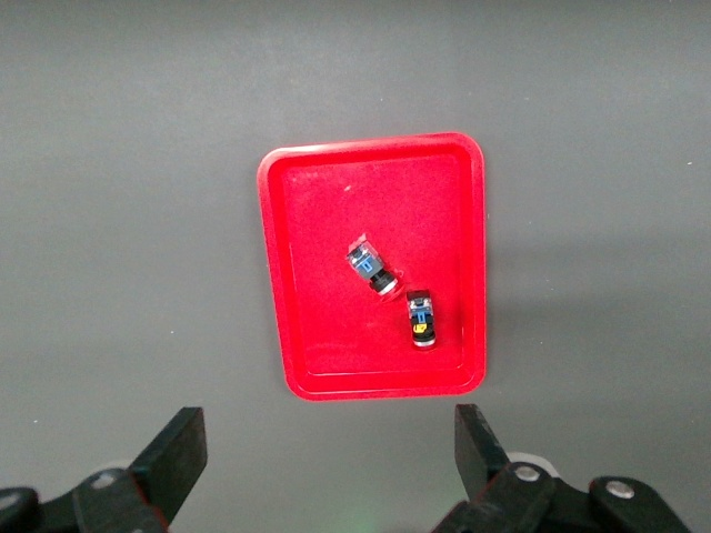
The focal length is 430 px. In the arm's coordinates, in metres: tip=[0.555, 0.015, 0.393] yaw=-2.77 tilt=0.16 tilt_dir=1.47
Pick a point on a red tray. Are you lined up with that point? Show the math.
Red tray: pixel (406, 191)
Where the gripper would land: (372, 253)
Gap right in the image ~ 0.041 m
Gap up in the image ~ 0.073 m
Image right, in the arm's axes = (cos(yaw), sin(yaw)) = (cos(-2.77), sin(-2.77)) = (-0.932, -0.363)
Image up, in the arm's axes = (-sin(yaw), cos(yaw)) = (0.363, -0.932)
Move = gap right * image right + gap up * image up = 0.041 * (-0.932, -0.363) + 0.073 * (0.363, -0.932) = (-0.012, -0.083) m
New position = tip + move = (0.555, 0.015) + (-0.012, -0.083) = (0.543, -0.068) m
Length of the move = sqrt((-0.012)**2 + (-0.083)**2) = 0.084 m
Lined up (within 0.02 m)? 0.084 >= 0.02, so no
